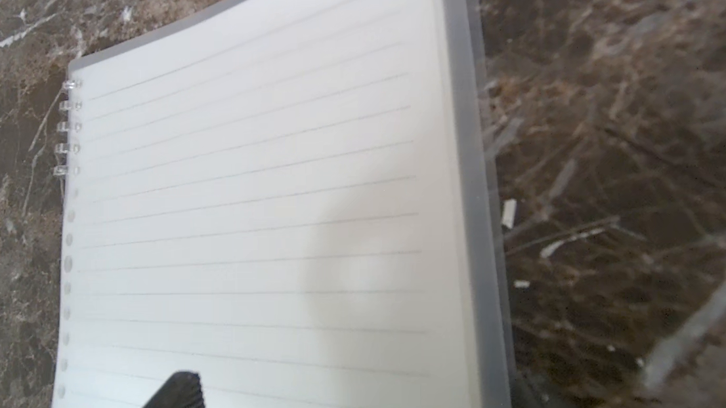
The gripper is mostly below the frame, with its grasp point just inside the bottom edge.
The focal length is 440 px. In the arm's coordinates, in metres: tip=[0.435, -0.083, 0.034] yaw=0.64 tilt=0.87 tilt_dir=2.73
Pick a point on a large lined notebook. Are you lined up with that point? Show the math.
Large lined notebook: at (277, 253)
Going straight down, the gripper lands at: (394, 378)
Error right in the picture: about -0.040 m
Error up in the picture: about 0.030 m
Picture right, in the arm's axes = (cos(yaw), sin(yaw)) = (cos(0.64), sin(0.64)) = (0.802, 0.597)
Picture up, in the arm's axes = (-sin(yaw), cos(yaw)) = (-0.597, 0.802)
Move = error right * picture right + error up * picture up = -0.040 * (0.802, 0.597) + 0.030 * (-0.597, 0.802) = (-0.050, 0.000) m
Target = tip + move = (0.435, -0.083) + (-0.050, 0.000) = (0.385, -0.083) m
Distance to move = sqrt((-0.050)^2 + 0.000^2) = 0.050 m
Lined up (within 0.02 m)? 0.050 >= 0.02, so no
